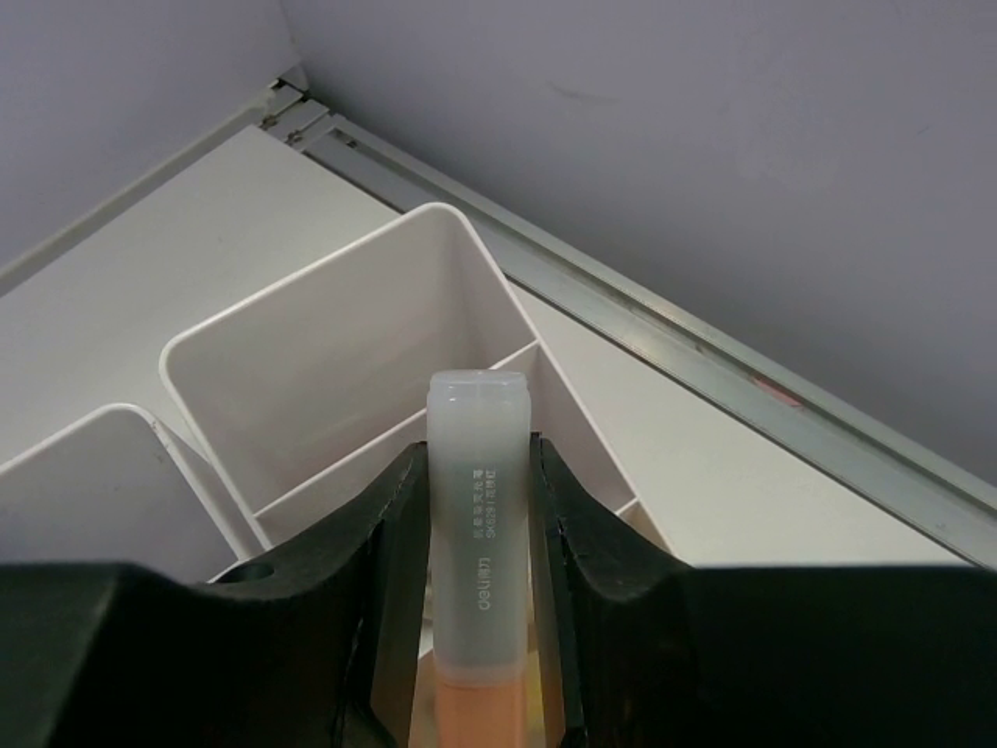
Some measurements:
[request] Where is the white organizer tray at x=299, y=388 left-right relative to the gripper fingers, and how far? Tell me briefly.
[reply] Looks like 6.0 centimetres left.
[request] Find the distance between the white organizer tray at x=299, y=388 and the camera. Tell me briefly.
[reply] 19.8 centimetres, roughly.
